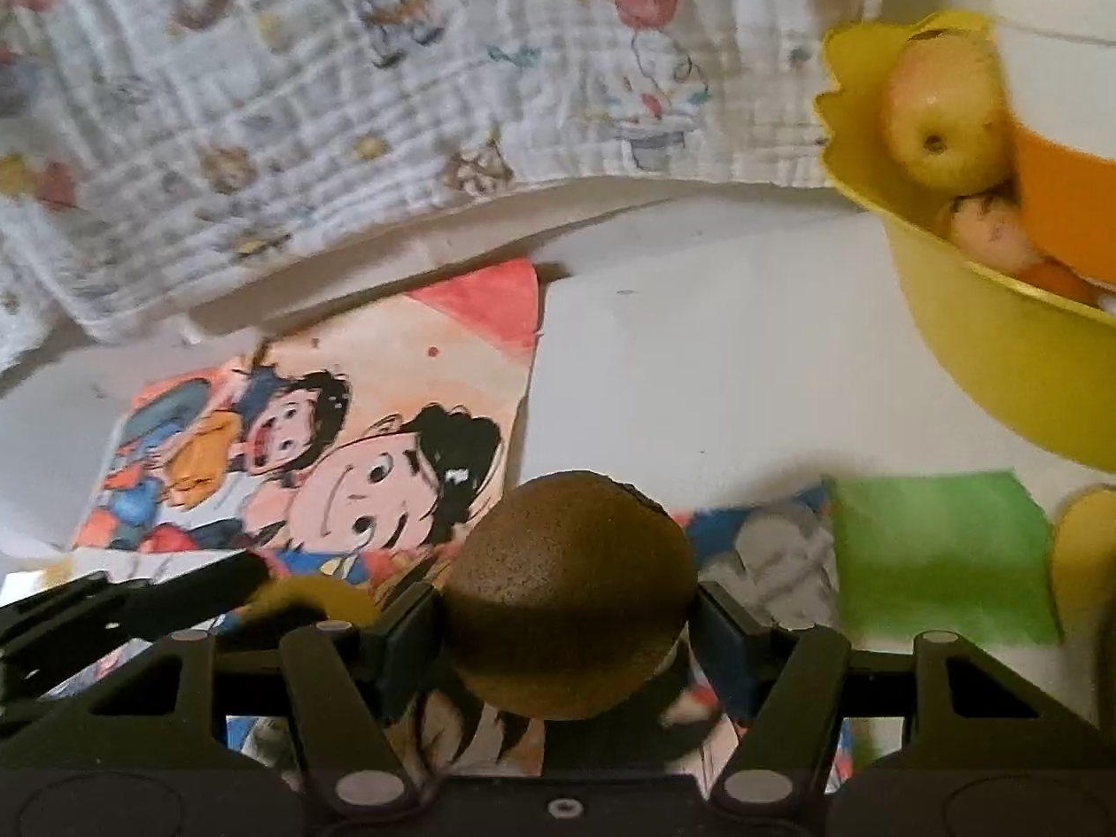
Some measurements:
**Question:** Shove the brown kiwi away from the yellowish apple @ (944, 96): does it go left or right in this picture?
Options: right | left
**Answer:** left

**Question:** For someone facing the camera, would it be right to tell them the yellowish apple is on their left compared to the brown kiwi?
Options: no | yes
**Answer:** yes

**Question:** For someone facing the lens head-on, which arm, left or right, would have to reach across their body to touch the green paper @ (944, 553)?
Options: right | left
**Answer:** right

